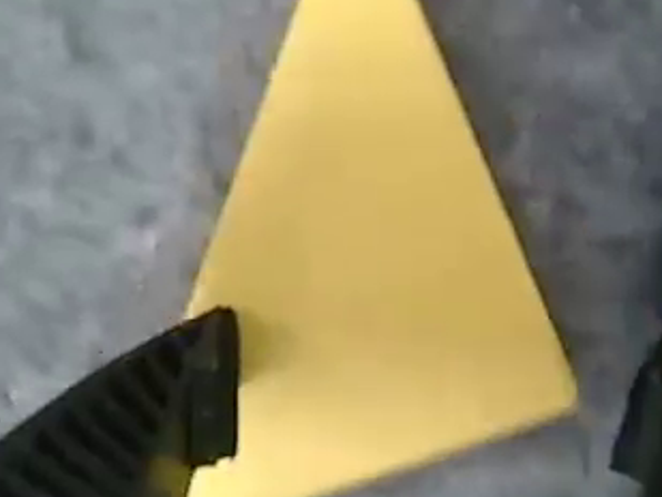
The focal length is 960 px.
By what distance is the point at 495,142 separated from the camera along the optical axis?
0.393 feet

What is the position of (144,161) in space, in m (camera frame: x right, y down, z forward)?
(-0.024, -0.011, 0.122)

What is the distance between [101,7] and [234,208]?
1.17 inches

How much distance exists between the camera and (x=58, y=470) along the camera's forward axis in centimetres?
9.6

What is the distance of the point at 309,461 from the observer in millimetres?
129

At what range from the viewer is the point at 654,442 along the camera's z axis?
104 mm

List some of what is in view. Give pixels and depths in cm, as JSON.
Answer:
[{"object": "yellow triangle", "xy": [371, 249], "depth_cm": 11.9}]

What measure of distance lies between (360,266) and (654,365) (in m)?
0.036

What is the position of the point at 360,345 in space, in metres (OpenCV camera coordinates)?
(0.004, 0.012, 0.124)

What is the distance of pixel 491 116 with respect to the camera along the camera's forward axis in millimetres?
119

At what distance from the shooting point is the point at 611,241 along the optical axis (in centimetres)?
12.3

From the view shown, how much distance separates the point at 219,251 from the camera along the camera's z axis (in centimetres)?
12.2

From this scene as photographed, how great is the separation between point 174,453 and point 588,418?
0.056 m

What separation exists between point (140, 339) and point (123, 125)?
0.029 meters

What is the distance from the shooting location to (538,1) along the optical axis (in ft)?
0.374
